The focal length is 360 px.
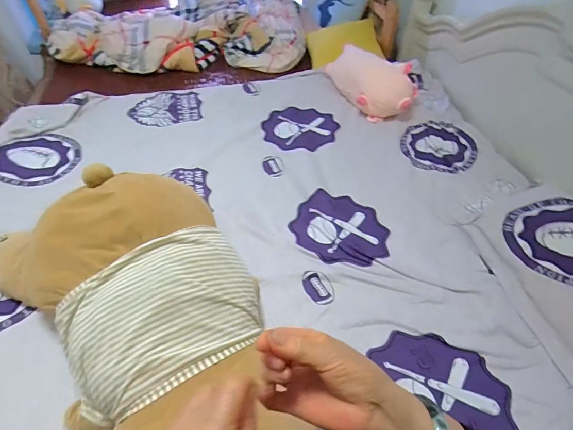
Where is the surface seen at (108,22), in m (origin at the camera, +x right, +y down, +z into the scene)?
(-1.064, -1.148, 2.128)

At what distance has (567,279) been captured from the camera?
3.234 ft

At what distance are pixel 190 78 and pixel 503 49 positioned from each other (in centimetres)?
154.7

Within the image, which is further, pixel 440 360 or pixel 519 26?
pixel 519 26

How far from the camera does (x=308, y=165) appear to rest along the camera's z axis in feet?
4.685

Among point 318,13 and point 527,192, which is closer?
point 527,192

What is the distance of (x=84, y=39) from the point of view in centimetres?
201.0

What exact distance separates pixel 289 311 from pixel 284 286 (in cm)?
7.3

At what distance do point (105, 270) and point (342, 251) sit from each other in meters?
0.679

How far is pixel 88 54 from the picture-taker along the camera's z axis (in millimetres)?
2003

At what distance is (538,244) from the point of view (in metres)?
1.068

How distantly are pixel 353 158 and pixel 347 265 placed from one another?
0.530 meters

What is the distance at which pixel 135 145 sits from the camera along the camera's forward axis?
152.4 centimetres

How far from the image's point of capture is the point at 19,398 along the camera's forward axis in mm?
811

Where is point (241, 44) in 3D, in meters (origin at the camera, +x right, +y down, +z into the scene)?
(-0.261, -0.996, 2.081)

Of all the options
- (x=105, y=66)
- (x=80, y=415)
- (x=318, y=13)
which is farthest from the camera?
(x=318, y=13)

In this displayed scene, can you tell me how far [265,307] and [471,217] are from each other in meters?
0.761

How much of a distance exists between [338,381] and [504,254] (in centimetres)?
97.6

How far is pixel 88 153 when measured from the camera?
147.7 centimetres

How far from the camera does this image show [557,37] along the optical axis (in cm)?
115.7

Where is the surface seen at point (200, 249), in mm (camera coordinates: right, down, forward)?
(-203, 81, 841)

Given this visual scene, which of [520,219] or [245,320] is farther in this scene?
[520,219]

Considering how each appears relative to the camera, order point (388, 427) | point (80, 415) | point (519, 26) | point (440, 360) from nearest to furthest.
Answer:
point (388, 427) < point (80, 415) < point (440, 360) < point (519, 26)
